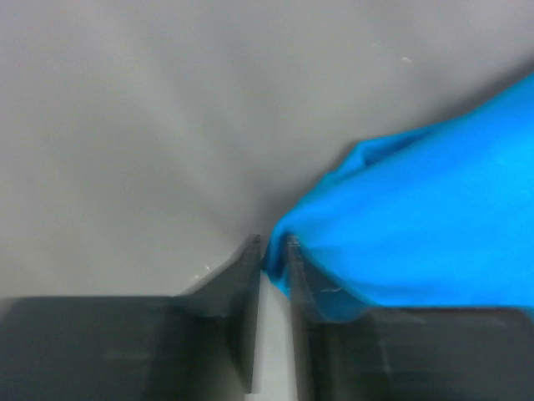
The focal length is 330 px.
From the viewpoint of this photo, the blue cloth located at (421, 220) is 14.9 centimeters away.
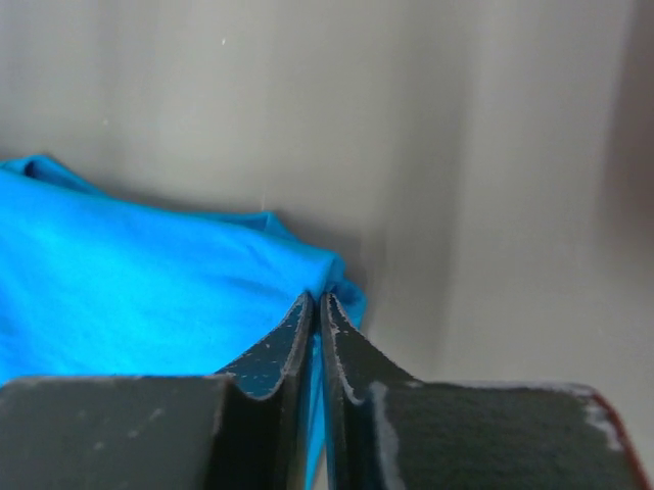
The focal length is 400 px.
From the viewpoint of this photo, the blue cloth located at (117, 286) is 19.5 centimeters away.
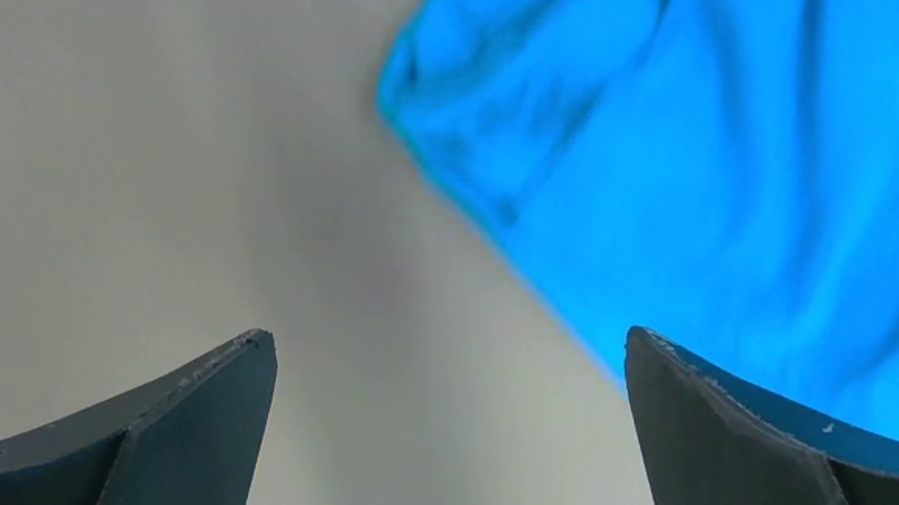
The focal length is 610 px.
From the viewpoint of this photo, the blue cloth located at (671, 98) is 25.0 centimeters away.
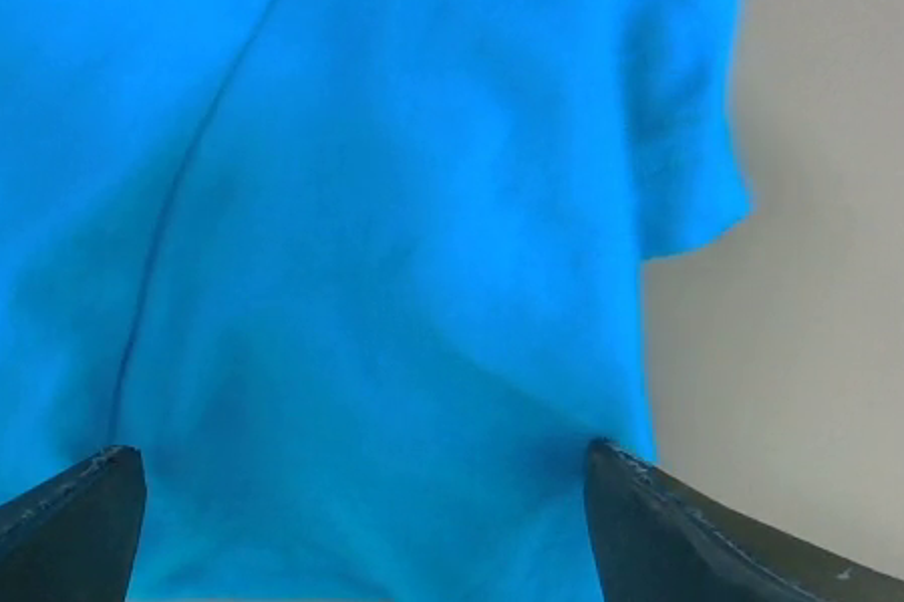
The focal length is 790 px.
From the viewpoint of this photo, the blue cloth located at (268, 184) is 13.6 centimeters away.
